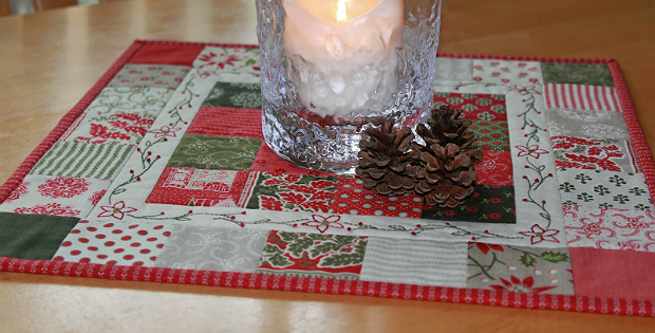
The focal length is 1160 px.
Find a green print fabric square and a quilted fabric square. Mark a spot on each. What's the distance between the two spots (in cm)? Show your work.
Green print fabric square: pixel (480, 206), depth ≈ 75.4 cm
Quilted fabric square: pixel (114, 241), depth ≈ 71.4 cm
Gap in the image plane ≈ 23.1 cm
Depth gap = 75.4 - 71.4 = 4.0 cm
Distance = √(gap in the image plane² + depth gap²) = √(23.1² + 4.0²) = 23.4 cm
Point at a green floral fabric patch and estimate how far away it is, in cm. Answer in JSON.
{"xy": [313, 255], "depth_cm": 70.2}
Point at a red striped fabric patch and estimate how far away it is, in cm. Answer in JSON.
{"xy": [581, 97], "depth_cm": 91.0}
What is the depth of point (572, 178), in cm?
78.7
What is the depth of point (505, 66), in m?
0.973
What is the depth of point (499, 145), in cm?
83.5
